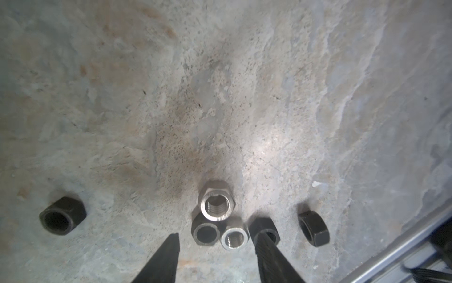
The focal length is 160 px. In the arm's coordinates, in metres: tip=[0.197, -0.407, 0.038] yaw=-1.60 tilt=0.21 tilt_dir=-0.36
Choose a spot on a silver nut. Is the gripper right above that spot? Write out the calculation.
Silver nut: pixel (217, 204)
Where the gripper would land: (215, 219)
Offset right in the image ≈ 0.002 m
Offset up in the image ≈ 0.005 m
Image right, in the arm's axes = (cos(yaw), sin(yaw)) = (cos(-1.60), sin(-1.60)) = (-0.029, -1.000)
Image up, in the arm's axes = (-sin(yaw), cos(yaw)) = (1.000, -0.029)
Move = offset right × image right + offset up × image up = 0.002 × (-0.029, -1.000) + 0.005 × (1.000, -0.029) = (0.005, -0.002) m
Target = tip + move = (0.197, -0.407) + (0.005, -0.002) = (0.202, -0.409) m
Length of the move = √(0.005² + (-0.002)²) = 0.005 m
Lined up (within 0.02 m)? 0.005 < 0.02, so yes
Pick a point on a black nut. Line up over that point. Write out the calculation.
Black nut: pixel (63, 215)
Where the gripper would land: (215, 219)
Offset right in the image ≈ -0.099 m
Offset up in the image ≈ 0.009 m
Image right, in the arm's axes = (cos(yaw), sin(yaw)) = (cos(-1.60), sin(-1.60)) = (-0.029, -1.000)
Image up, in the arm's axes = (-sin(yaw), cos(yaw)) = (1.000, -0.029)
Move = offset right × image right + offset up × image up = -0.099 × (-0.029, -1.000) + 0.009 × (1.000, -0.029) = (0.012, 0.099) m
Target = tip + move = (0.197, -0.407) + (0.012, 0.099) = (0.209, -0.308) m
Length of the move = √(0.012² + 0.099²) = 0.100 m
Lined up before the move (within 0.02 m)? 0.100 ≥ 0.02, so no
